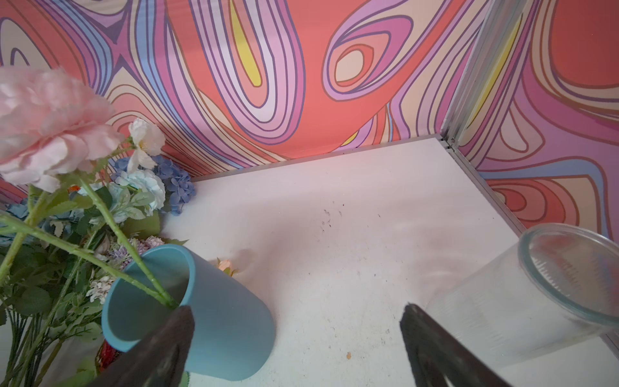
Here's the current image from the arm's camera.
Q1. the move, not forward, that aims the claw at the vase located at <200, 318> in cm?
A1. 7.2 cm left, 6.7 cm down

